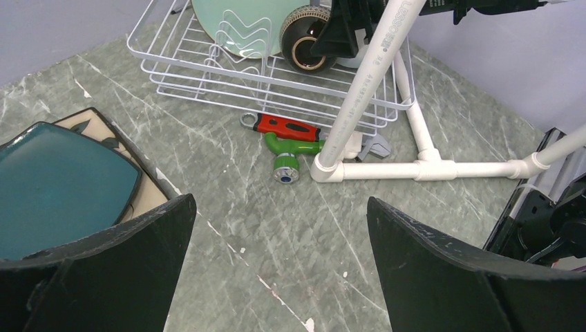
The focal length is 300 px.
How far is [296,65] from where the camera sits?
0.498 metres

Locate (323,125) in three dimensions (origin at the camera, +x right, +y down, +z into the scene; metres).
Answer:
(0.052, -0.070, 0.494)

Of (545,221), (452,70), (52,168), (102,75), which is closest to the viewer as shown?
(52,168)

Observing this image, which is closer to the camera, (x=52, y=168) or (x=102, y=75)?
(x=52, y=168)

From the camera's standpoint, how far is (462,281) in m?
0.066

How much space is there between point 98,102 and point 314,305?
0.449 m

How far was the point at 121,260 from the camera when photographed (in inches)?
3.38

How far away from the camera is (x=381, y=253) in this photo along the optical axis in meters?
0.125

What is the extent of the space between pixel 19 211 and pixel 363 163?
469 mm

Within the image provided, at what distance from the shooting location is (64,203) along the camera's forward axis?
1.203 ft

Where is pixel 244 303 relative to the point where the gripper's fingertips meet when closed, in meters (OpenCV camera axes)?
(-0.053, 0.151, 0.219)

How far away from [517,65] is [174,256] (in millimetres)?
721

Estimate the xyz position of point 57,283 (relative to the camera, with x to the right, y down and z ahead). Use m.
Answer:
(-0.050, 0.024, 0.063)

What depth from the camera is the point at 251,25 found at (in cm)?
51.8

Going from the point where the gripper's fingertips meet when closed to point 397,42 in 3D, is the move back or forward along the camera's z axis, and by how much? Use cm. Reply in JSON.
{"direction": "forward", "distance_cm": 9.7}

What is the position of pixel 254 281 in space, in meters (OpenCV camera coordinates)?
(-0.048, 0.145, 0.383)

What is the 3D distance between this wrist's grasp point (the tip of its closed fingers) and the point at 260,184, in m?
0.302

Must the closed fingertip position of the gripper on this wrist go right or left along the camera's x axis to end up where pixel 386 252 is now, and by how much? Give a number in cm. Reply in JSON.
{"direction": "right", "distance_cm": 4.4}

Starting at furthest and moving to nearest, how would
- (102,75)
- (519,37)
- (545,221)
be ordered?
(519,37)
(102,75)
(545,221)

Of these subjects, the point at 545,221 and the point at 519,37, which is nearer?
the point at 545,221

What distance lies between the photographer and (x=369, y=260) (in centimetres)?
41.9

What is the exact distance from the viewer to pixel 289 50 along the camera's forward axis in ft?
1.584

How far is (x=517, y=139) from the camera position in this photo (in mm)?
583

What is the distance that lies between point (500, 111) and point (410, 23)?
19.99 inches

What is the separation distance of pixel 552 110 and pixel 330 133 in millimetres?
531

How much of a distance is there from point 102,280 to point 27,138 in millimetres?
435

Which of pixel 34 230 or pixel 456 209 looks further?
pixel 456 209
